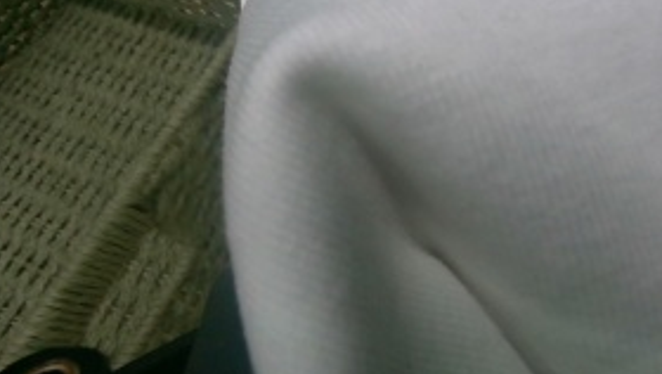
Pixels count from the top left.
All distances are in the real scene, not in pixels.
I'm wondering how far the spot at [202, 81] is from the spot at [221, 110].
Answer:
14 mm
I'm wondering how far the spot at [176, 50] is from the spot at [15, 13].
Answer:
118 mm
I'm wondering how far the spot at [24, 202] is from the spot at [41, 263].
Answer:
46 mm
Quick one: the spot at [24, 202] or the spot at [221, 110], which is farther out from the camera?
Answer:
the spot at [24, 202]
